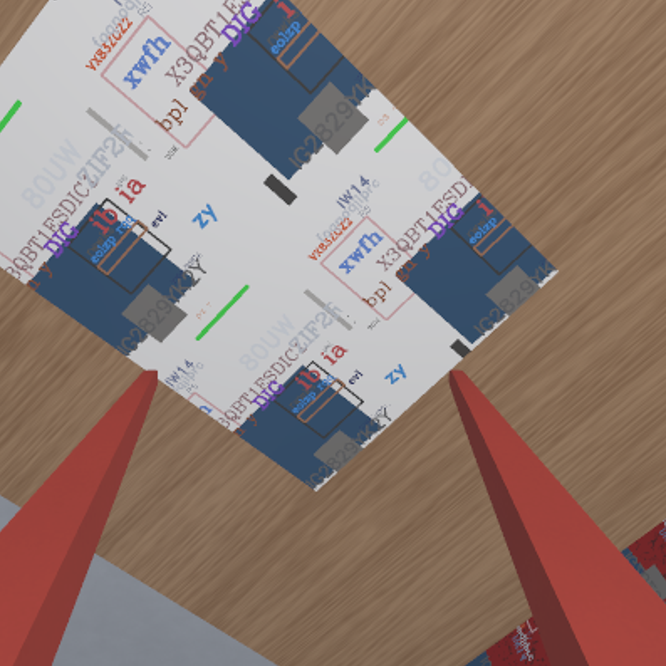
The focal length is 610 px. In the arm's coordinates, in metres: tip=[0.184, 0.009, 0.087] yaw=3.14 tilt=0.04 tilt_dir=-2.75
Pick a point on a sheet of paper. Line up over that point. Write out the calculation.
Sheet of paper: pixel (227, 195)
Spot straight below the gripper: (294, 202)
Offset right in the image ≈ -0.036 m
Offset up in the image ≈ 0.004 m
Image right, in the arm's axes = (cos(yaw), sin(yaw)) = (cos(3.14), sin(3.14)) = (-1.000, 0.002)
Image up, in the arm's axes = (-sin(yaw), cos(yaw)) = (-0.002, -1.000)
Move = offset right · image right + offset up · image up = -0.036 · (-1.000, 0.002) + 0.004 · (-0.002, -1.000) = (0.036, -0.004) m
Target = tip + move = (0.184, 0.009) + (0.036, -0.004) = (0.220, 0.005) m
Distance to move = √(0.036² + (-0.004)²) = 0.036 m
Lined up already (within 0.02 m)? 0.036 ≥ 0.02, so no
